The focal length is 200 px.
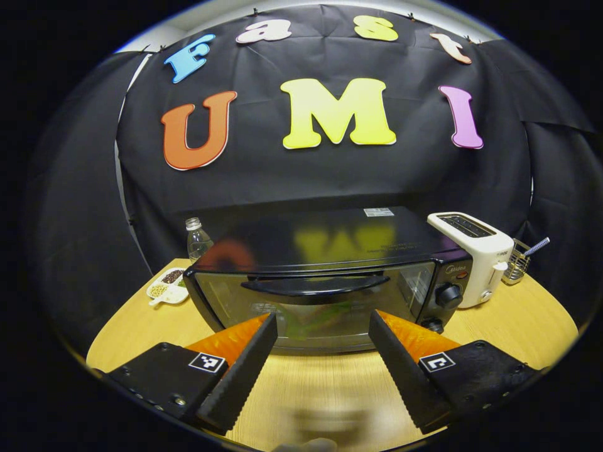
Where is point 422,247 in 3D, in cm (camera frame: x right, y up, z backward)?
(12.2, -2.5, -17.6)

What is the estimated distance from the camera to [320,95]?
485mm

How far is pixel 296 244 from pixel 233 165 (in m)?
0.45

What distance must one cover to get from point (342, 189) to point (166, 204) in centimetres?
60.6

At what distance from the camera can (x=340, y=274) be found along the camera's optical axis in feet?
0.54

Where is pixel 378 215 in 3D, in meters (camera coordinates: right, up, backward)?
(0.117, 0.019, -0.290)

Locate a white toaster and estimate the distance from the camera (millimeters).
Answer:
[476,251], 210 millimeters

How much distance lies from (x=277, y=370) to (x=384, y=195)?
1.773 ft

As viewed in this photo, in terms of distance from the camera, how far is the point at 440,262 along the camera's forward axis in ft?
0.49

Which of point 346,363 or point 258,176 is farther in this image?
point 258,176

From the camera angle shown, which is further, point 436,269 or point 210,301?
point 210,301

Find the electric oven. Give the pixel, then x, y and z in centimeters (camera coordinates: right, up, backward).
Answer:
(328, 276), at (2.3, -4.9, -16.6)

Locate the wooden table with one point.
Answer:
(510, 320)

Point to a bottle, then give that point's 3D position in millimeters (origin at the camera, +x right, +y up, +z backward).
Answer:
(198, 237), at (-200, -24, -351)

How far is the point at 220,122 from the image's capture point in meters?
0.52

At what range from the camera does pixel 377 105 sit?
0.48 meters

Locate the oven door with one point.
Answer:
(309, 307)

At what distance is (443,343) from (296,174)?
54.0 centimetres

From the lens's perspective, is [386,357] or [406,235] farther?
[406,235]

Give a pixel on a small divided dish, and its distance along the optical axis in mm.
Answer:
[168, 290], 403 mm

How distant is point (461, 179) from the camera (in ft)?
1.61

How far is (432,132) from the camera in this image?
47.3 centimetres

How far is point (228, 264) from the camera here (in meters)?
0.20
